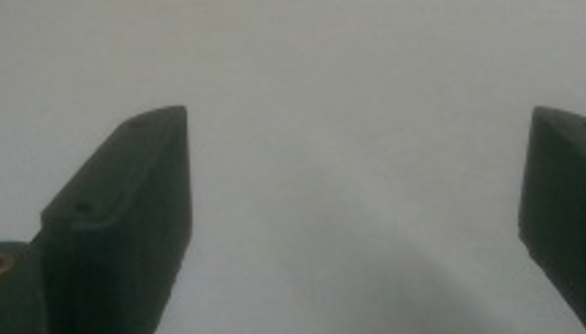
**Question:** Which one's nearer, point column 145, row 85 or point column 332, row 215?
**Answer:** Point column 332, row 215.

**Question:** Which one's nearer, point column 443, row 61 or point column 438, row 234?
**Answer:** Point column 438, row 234.

**Question:** Which one's nearer, point column 134, row 31 or point column 473, row 167?
**Answer:** Point column 473, row 167.

**Question:** Next, the distance between point column 145, row 85 and point column 438, row 234. I need it in m.
**Answer:** Approx. 0.102 m.

**Question:** Under 0.13 m from the camera, point column 411, row 80?
**Answer:** Nope.

**Question:** Measure how far point column 411, row 80 and point column 134, row 31 are from each other. I need it in m.
**Answer:** Approx. 0.097 m.

